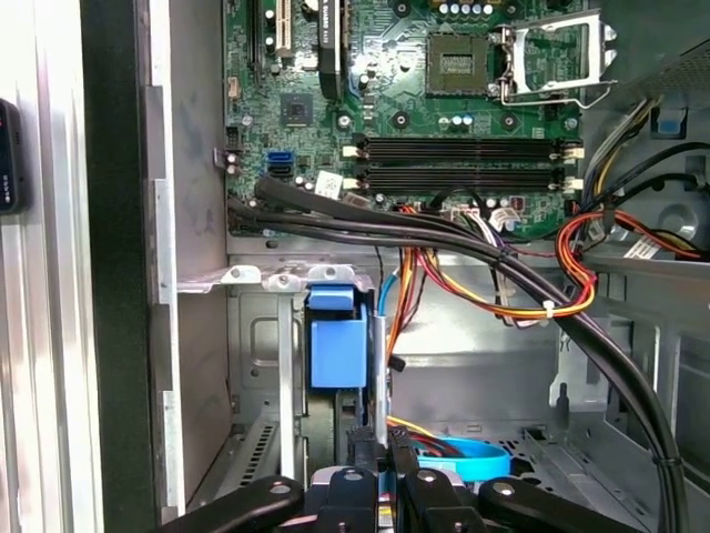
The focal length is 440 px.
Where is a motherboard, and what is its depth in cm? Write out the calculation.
Location: (363, 102)
Endpoints: (225, 118), (579, 118)
Apparent span = 579 − 225 = 354 px
Physical span ≈ 24.4 cm
Distance from the camera = focal length × physical span / apparent span = 440 × 24.4 / 354 = 30.3 cm
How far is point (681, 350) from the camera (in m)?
0.267
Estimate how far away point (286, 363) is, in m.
0.172
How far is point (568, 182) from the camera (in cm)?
29.0
